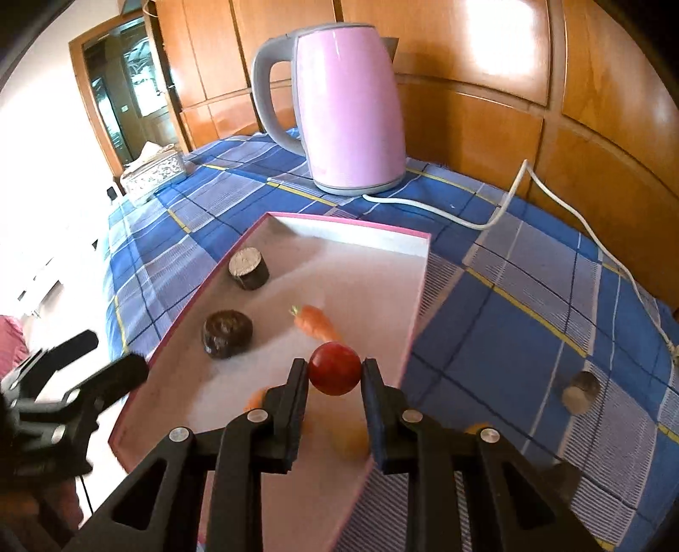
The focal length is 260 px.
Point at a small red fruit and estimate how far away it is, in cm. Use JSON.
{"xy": [333, 363], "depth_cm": 11.3}
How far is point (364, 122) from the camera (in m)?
0.262
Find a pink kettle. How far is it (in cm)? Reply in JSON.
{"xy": [345, 96], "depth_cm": 23.9}
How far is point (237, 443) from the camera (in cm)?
6.3
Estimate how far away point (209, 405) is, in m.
0.177
